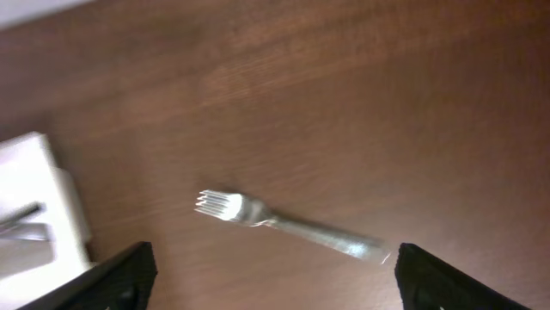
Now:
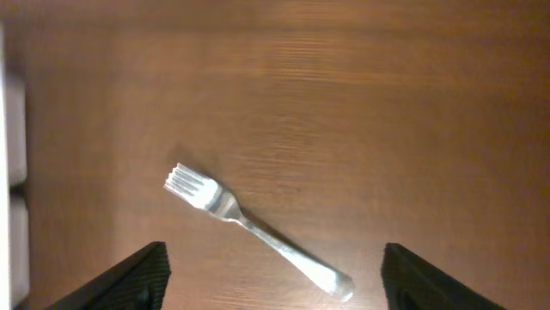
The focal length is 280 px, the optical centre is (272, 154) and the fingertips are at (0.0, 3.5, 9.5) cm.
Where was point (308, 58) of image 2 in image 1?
[284, 66]
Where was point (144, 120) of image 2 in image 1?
[165, 162]
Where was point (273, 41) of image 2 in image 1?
[250, 62]
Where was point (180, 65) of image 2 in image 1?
[181, 106]
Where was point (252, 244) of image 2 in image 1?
[285, 238]
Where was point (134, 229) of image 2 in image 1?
[185, 256]
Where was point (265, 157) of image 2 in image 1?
[273, 161]
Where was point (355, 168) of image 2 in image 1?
[355, 145]
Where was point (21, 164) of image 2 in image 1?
[85, 227]
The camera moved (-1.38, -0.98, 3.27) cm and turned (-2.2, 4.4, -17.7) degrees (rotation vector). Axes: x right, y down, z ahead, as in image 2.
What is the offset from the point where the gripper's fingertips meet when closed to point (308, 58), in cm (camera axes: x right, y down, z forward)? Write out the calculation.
Match in image 1: (284, 66)
Lens distortion: small
With the camera's turn undone = (284, 66) rotated by (2.2, -4.4, 17.7) degrees = (291, 59)
Disparity in x = 291 - 308 = -17 px
Pixels from centre = 291 - 272 = 19 px
Depth = (focal length * move right - pixels from centre * move ahead) / disparity = (280 * (-1.38) - 19 * 3.27) / (-17) = (-386.4 - 62.13) / (-17) = -448.53 / (-17) = 26.4 cm
Right of the camera = (x - centre x) * depth / focal length = (308 - 272) * 26.4 / 280 = 3.4 cm
Down from the camera = (y - centre y) * depth / focal length = (58 - 154) * 26.4 / 280 = -9.1 cm
From the fingertips = (right, down, depth) - fingertips = (3.4, -9.1, 26.4) - (0.0, 3.5, 9.5) = (3.4, -12.6, 16.9) cm
Between the fingers? no
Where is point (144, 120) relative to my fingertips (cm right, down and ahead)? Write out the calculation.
Match in image 1: (165, 162)
Lens distortion: small
With the camera's turn undone = (165, 162) rotated by (2.2, -4.4, 17.7) degrees = (144, 114)
Disparity in y = 114 - 120 = -6 px, too small to triangulate
Depth by eye: about 25.2 cm
Right of the camera = (x - centre x) * depth / focal length = (144 - 272) * 25.2 / 280 = -11.5 cm
Down from the camera = (y - centre y) * depth / focal length = (120 - 154) * 25.2 / 280 = -3.1 cm
From the fingertips = (right, down, depth) - fingertips = (-11.5, -3.1, 25.2) - (0.0, 3.5, 9.5) = (-11.5, -6.6, 15.7) cm
Between the fingers? no
